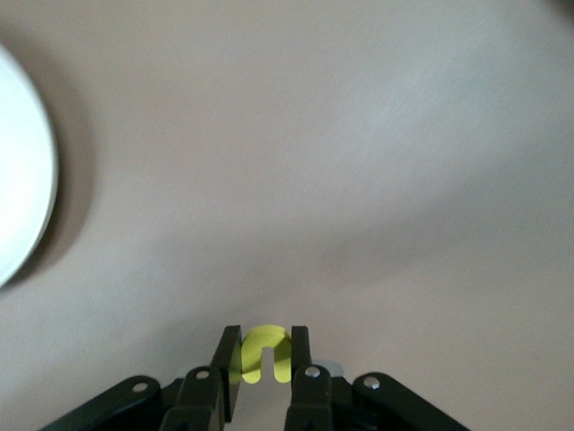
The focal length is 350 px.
depth of the point at (317, 108) relative to the small yellow letter at (265, 338), how much more
79 millimeters
Estimate, in the real 3D scene, the distance from the small yellow letter at (265, 338) to the point at (344, 306).
100 millimeters
Length of the straight line joining the point at (237, 122) and the point at (452, 38)?
154 millimeters
If I'm looking through this camera, how far away is the point at (344, 306)?
242 millimeters
Any idea how far the point at (516, 176) is from the point at (380, 305)?
126 millimeters
is the camera less than 90 millimeters away from the point at (516, 176)
no
Quick one: depth of the point at (237, 122)?
238 millimeters
